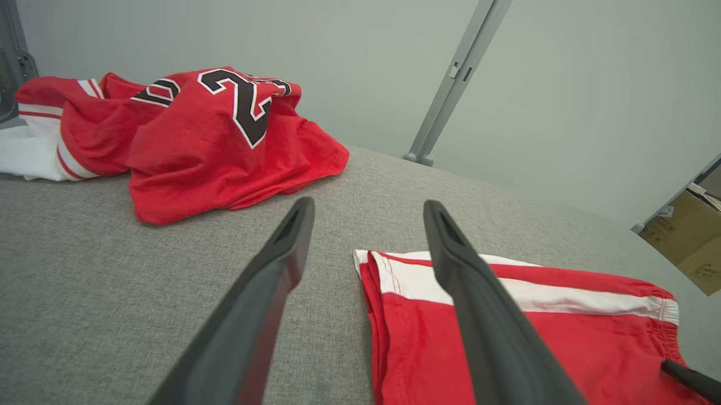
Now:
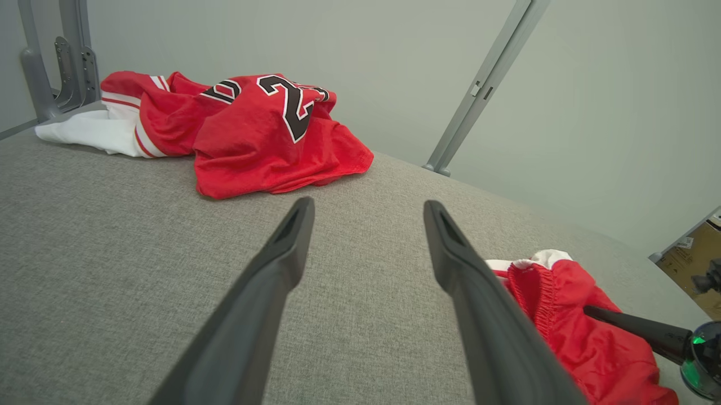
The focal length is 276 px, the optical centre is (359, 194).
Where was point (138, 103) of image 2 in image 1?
[61, 115]
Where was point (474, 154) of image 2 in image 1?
[456, 139]
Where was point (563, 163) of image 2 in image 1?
[546, 142]
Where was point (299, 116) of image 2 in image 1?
[255, 116]
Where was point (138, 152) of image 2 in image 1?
[63, 174]
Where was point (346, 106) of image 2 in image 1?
[318, 97]
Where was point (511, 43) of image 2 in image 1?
[488, 20]
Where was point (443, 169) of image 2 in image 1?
[425, 156]
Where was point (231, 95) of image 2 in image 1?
[169, 97]
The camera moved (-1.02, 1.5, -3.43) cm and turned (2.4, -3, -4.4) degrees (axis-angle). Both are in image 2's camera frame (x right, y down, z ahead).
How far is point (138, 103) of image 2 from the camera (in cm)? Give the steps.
Match in image 1: (61, 115)
Lens distortion: too large to triangulate
Estimated depth ≈ 25.9 cm
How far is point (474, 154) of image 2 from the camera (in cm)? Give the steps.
Match in image 1: (456, 139)
Lens distortion: small
With the camera's turn undone = (456, 139) rotated by (-2.4, 3, 4.4) degrees = (475, 158)
Parallax in y = 158 − 154 = 4 px, too small to triangulate
Estimated depth ≈ 76.2 cm
